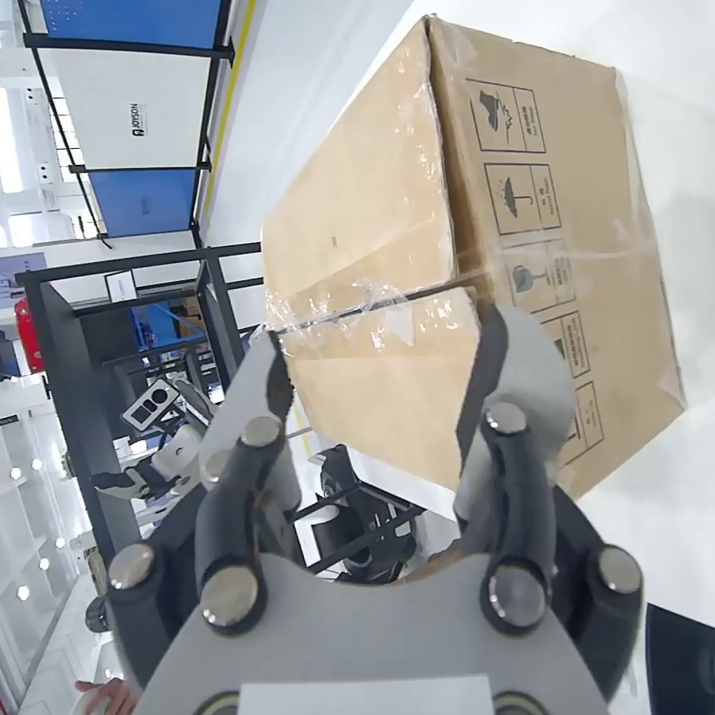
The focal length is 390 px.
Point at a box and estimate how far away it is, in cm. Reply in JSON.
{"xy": [478, 171], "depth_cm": 16.9}
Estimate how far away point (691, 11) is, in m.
0.200
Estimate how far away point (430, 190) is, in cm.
17.5
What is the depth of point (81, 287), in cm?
318.4
